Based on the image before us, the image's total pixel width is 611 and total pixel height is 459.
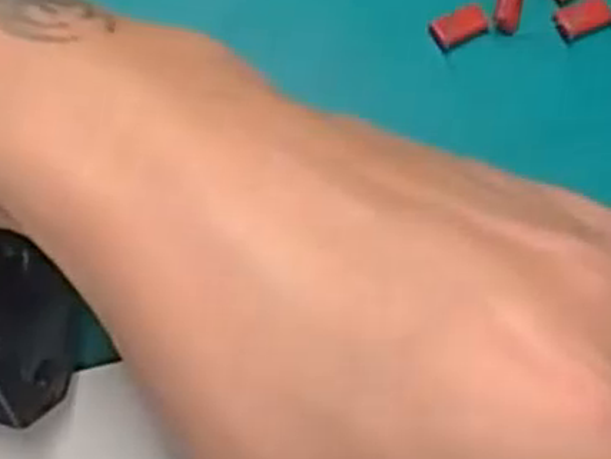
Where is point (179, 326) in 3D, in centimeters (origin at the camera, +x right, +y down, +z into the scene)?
(-2.1, 1.6, 18.1)

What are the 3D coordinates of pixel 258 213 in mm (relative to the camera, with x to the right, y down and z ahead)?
(-8, -3, 178)

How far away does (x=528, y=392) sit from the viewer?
174 millimetres

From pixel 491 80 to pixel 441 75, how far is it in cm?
1.4

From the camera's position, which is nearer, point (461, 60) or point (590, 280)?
point (590, 280)

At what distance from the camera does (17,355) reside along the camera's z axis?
23.2 cm

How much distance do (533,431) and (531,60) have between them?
0.505 ft

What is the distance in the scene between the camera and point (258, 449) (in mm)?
184

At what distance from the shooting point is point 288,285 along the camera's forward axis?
0.178 m

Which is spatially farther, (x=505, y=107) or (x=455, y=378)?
(x=505, y=107)

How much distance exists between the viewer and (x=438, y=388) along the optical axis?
0.175m

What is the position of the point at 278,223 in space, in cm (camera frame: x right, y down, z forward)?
(-0.5, -0.1, 17.8)

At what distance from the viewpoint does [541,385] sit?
175mm

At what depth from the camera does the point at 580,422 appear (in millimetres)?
174

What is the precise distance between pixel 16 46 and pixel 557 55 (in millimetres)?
165

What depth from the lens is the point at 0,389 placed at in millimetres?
230

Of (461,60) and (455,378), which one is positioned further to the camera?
(461,60)

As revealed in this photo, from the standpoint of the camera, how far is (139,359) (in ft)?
0.615

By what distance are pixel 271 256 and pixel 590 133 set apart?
15.2 cm

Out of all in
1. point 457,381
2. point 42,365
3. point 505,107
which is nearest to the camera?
point 457,381

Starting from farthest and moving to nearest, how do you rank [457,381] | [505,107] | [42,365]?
1. [505,107]
2. [42,365]
3. [457,381]

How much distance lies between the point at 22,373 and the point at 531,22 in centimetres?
17.2
